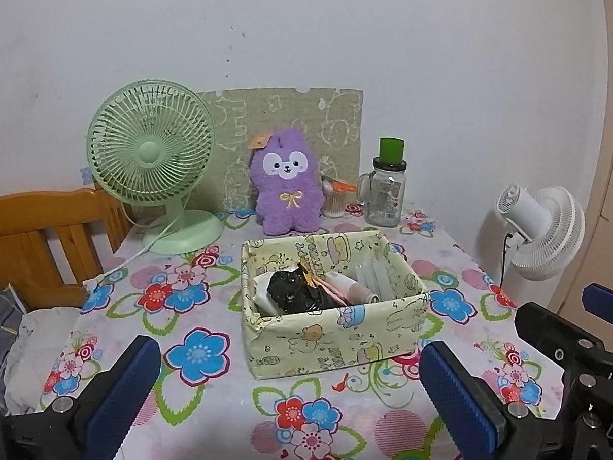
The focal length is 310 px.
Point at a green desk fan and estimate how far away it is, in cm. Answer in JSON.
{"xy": [150, 138], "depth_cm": 41.9}
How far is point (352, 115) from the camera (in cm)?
65.9
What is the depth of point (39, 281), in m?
0.73
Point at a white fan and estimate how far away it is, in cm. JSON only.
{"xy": [547, 218], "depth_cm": 63.2}
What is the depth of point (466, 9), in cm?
52.1
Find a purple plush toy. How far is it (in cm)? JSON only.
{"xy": [285, 168], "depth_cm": 60.9}
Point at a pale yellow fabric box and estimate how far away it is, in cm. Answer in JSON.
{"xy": [310, 342], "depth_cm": 30.2}
